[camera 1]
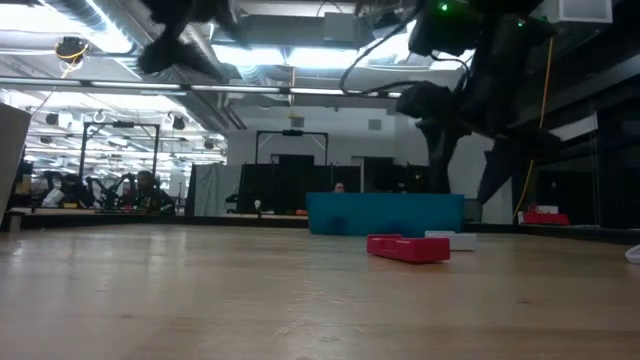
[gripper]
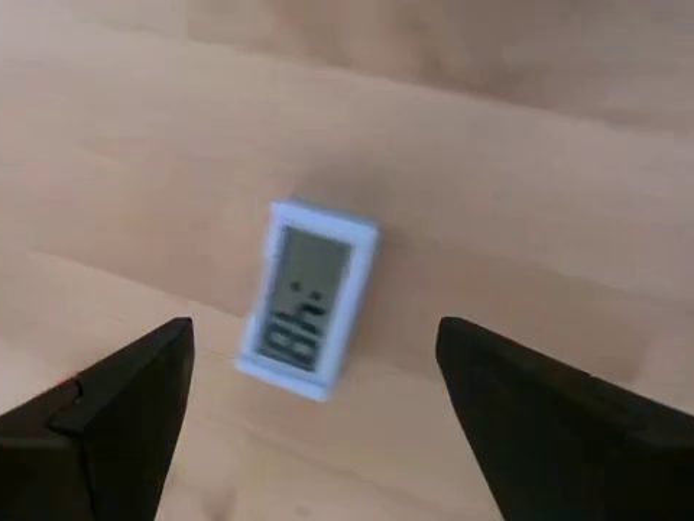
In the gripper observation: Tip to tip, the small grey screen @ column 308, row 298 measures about 6.3 cm.
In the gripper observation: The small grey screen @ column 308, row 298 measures 3.4 cm across.
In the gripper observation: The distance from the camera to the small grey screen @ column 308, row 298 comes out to 16.0 cm.
